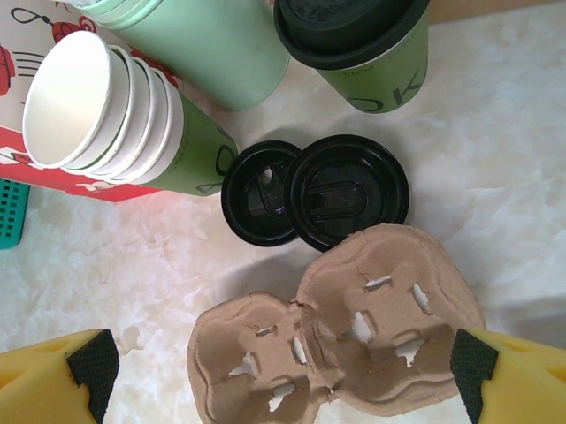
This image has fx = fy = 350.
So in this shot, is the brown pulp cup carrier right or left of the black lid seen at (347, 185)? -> left
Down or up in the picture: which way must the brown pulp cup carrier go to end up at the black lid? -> up
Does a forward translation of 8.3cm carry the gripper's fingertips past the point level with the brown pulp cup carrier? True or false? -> false
